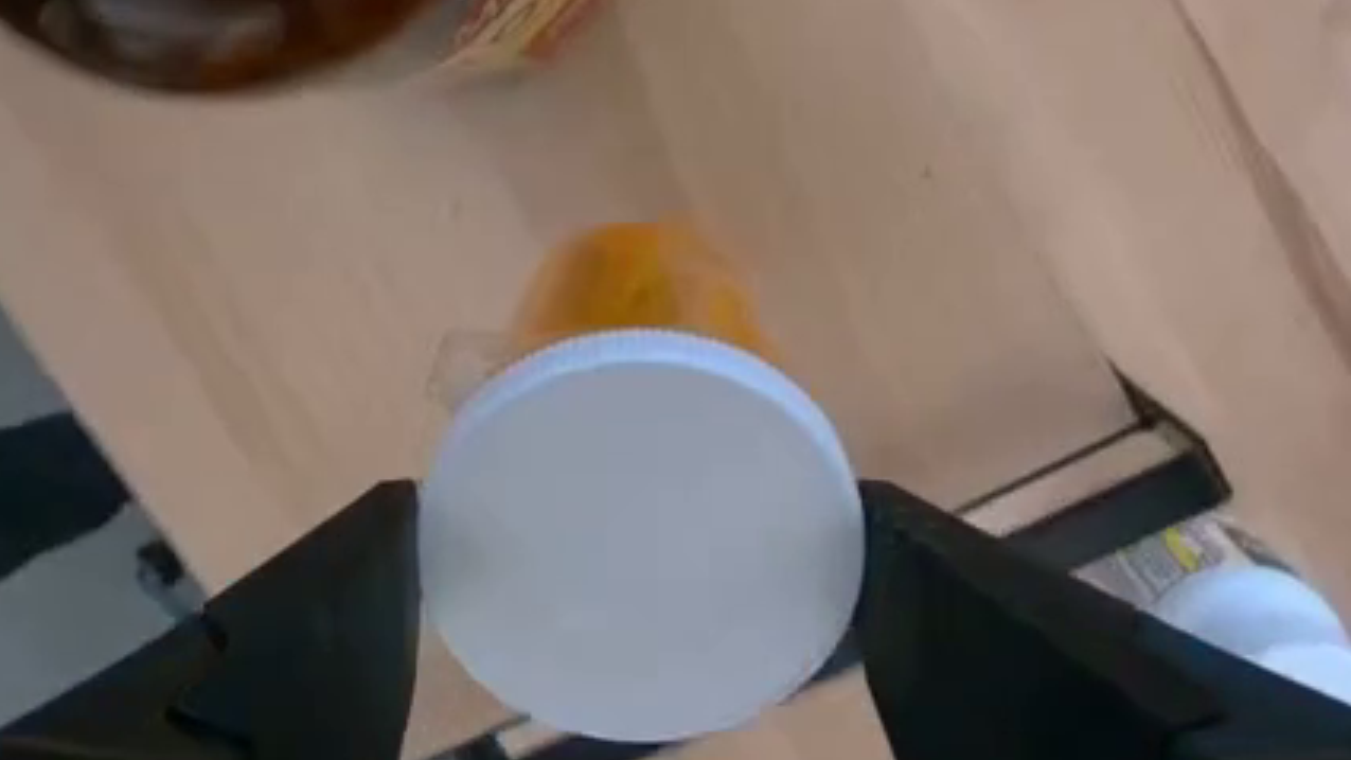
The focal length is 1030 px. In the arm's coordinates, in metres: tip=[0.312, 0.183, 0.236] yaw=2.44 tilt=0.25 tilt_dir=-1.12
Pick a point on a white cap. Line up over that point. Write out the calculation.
White cap: at (646, 529)
Where the gripper would land: (648, 519)
Gap right in the image ≈ 0.002 m
Gap up in the image ≈ 0.003 m
Image right, in the arm's axes = (cos(yaw), sin(yaw)) = (cos(2.44), sin(2.44)) = (-0.764, 0.645)
Image up, in the arm's axes = (-sin(yaw), cos(yaw)) = (-0.645, -0.764)
Move = gap right × image right + gap up × image up = 0.002 × (-0.764, 0.645) + 0.003 × (-0.645, -0.764) = (-0.003, -0.001) m
New position = tip + move = (0.312, 0.183) + (-0.003, -0.001) = (0.309, 0.182) m
Length of the move = √((-0.003)² + (-0.001)²) = 0.003 m
Lined up already (within 0.02 m)? 0.003 < 0.02, so yes
